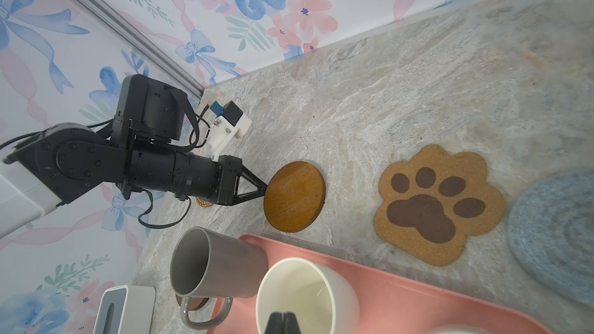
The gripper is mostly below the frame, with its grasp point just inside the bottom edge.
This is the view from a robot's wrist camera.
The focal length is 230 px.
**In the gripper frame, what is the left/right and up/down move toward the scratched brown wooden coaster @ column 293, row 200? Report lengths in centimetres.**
Right by 2.1 centimetres; down by 8.1 centimetres.

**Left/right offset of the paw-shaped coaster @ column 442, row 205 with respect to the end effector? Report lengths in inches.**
Right by 6.8 inches.

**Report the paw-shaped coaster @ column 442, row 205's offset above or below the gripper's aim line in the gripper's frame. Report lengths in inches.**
Down by 1.3 inches.

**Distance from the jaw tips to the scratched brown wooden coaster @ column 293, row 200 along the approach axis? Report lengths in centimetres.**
25.2 centimetres.

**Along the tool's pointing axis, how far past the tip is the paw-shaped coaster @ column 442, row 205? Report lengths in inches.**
5.9 inches.

